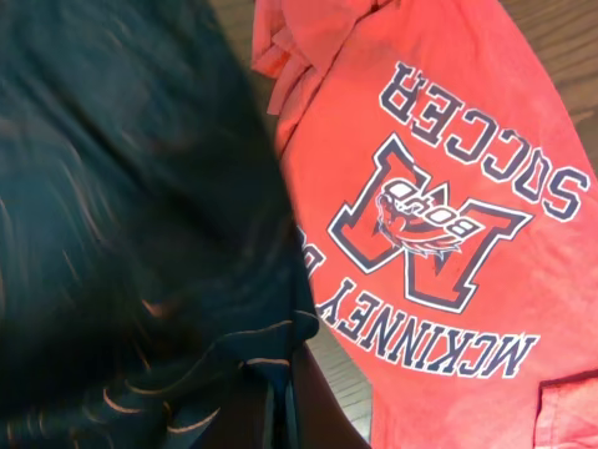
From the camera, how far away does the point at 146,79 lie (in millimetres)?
344

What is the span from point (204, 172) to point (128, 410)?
0.22 m

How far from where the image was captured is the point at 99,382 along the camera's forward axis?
342 millimetres

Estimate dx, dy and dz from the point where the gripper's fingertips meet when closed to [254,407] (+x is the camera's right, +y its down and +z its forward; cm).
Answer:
(-0.2, -0.4, -2.9)

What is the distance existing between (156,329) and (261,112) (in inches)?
8.34

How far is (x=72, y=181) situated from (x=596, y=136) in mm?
469

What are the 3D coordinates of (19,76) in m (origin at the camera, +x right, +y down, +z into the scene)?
(-0.246, -0.130, 0.339)

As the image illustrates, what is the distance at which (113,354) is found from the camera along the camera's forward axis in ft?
1.13

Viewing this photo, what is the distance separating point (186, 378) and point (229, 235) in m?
0.13

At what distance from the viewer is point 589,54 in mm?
378

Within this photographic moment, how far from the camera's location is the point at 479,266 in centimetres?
37.0

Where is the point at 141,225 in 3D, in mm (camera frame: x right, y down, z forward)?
(-137, 0, 344)

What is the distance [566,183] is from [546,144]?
39 millimetres

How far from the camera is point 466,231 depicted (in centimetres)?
36.8

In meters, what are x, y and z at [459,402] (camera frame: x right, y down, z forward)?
(0.143, 0.159, 0.369)

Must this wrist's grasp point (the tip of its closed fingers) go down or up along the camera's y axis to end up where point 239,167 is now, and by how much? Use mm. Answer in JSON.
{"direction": "up", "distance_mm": 84}

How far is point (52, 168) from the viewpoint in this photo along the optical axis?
34.0 centimetres

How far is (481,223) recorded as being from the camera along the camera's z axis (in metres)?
0.37

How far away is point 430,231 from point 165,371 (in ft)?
0.86

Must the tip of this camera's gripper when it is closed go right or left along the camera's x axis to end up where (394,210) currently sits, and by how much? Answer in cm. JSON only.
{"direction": "right", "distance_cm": 8.8}

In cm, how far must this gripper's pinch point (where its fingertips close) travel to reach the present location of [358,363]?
29.0

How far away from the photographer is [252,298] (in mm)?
348
